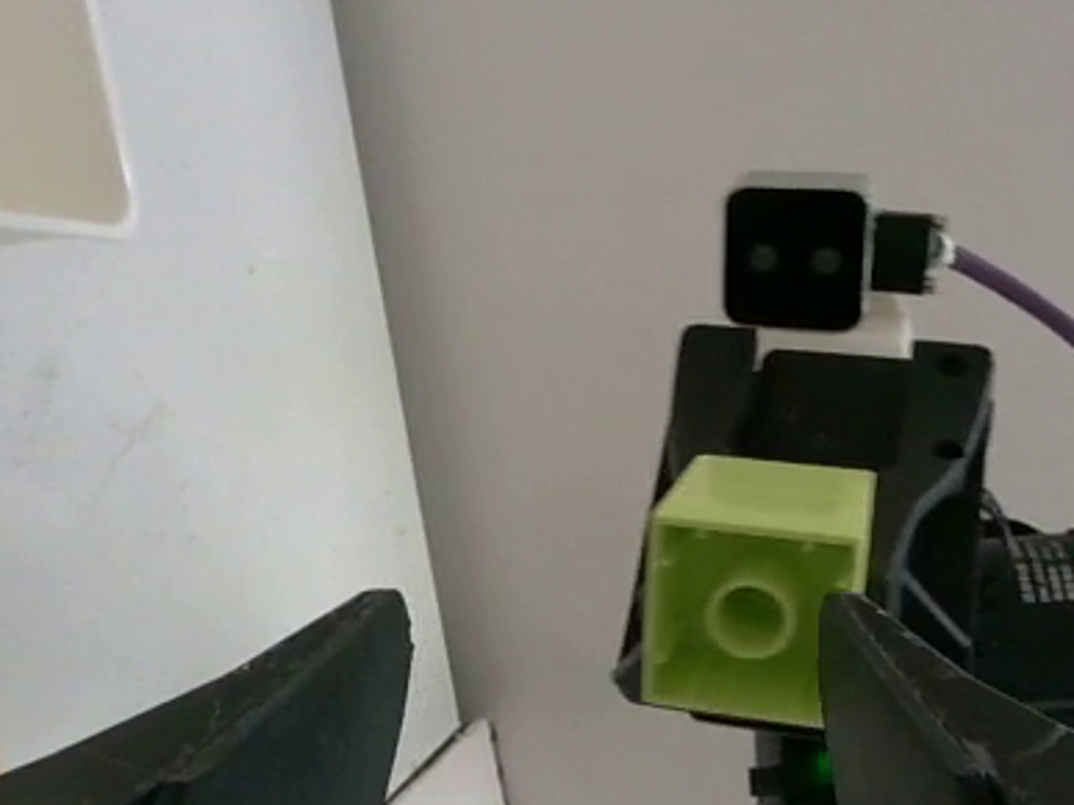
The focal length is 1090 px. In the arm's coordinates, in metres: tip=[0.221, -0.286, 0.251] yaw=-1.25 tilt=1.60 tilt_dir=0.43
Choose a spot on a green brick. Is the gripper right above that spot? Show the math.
Green brick: pixel (753, 537)
Spot straight below the gripper: left of the image
Gap right in the image ≈ 0.006 m
Gap up in the image ≈ 0.015 m
Image right, in the arm's axes = (cos(yaw), sin(yaw)) = (cos(-1.25), sin(-1.25)) = (0.315, -0.949)
Image up, in the arm's axes = (-sin(yaw), cos(yaw)) = (0.949, 0.315)
Move = gap right * image right + gap up * image up = 0.006 * (0.315, -0.949) + 0.015 * (0.949, 0.315) = (0.016, -0.001) m
Target = tip + move = (0.221, -0.286) + (0.016, -0.001) = (0.237, -0.287) m
Length of the move = sqrt(0.016^2 + (-0.001)^2) = 0.016 m
Lined up (within 0.02 m)? 0.016 < 0.02, so yes
